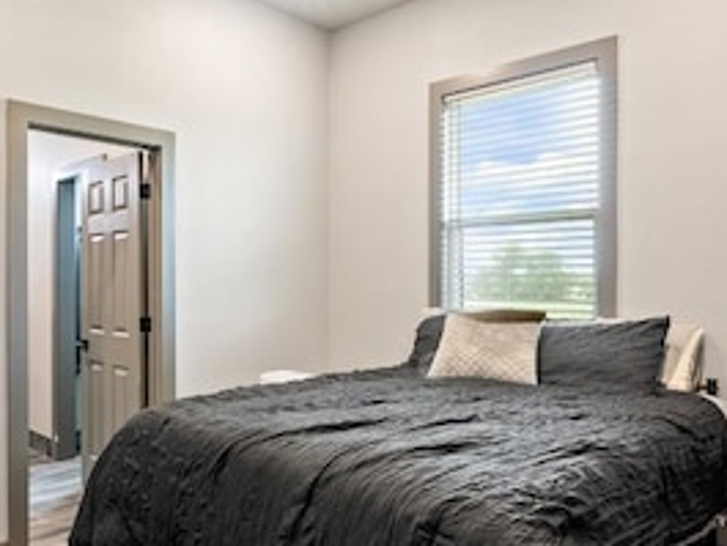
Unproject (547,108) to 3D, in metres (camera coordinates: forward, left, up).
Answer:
(3.82, -0.95, 0.87)

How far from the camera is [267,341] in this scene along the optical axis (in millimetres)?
4233

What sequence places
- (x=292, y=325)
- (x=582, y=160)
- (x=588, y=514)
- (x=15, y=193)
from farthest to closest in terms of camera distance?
(x=292, y=325) → (x=582, y=160) → (x=15, y=193) → (x=588, y=514)

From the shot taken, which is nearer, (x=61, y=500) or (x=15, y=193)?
(x=15, y=193)

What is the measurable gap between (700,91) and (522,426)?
192 cm

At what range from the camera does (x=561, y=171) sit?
377cm

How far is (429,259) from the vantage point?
4203 mm

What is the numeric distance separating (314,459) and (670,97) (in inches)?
99.8

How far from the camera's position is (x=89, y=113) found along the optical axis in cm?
326

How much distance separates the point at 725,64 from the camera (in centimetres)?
322

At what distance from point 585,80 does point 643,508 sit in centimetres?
234

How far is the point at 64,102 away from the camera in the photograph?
317cm

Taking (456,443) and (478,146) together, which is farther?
(478,146)

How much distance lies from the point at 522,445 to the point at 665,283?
1.67m

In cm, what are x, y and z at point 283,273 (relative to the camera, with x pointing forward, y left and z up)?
(436, 55, -1)

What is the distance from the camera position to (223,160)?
3989 millimetres

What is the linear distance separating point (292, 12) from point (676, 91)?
7.76 feet

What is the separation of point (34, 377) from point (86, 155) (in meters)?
1.72

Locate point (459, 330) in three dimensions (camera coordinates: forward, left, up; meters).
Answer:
(3.49, -0.46, -0.30)

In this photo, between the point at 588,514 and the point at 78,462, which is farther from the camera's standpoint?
the point at 78,462

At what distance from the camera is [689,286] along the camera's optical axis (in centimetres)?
328

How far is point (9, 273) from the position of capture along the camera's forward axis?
2.90 m

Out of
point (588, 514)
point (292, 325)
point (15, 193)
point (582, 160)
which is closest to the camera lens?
point (588, 514)
